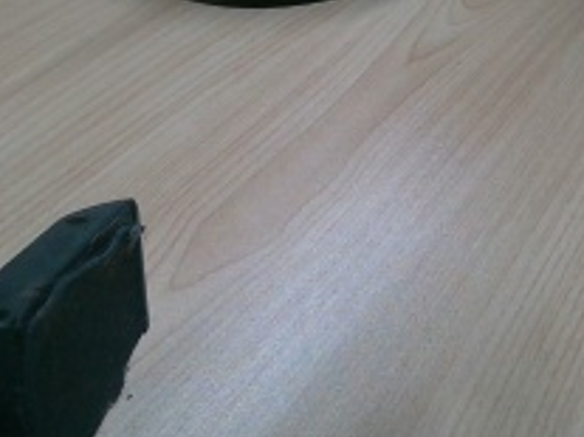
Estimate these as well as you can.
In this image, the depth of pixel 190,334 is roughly 15.8cm.
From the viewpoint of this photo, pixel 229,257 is 17.3cm away.
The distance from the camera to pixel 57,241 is 8.3cm.
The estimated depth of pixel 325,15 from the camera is 25.7cm.
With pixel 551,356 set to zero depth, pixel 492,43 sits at 9.0cm.
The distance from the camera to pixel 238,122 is 21.4cm.
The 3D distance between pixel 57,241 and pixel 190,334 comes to 8.0cm.
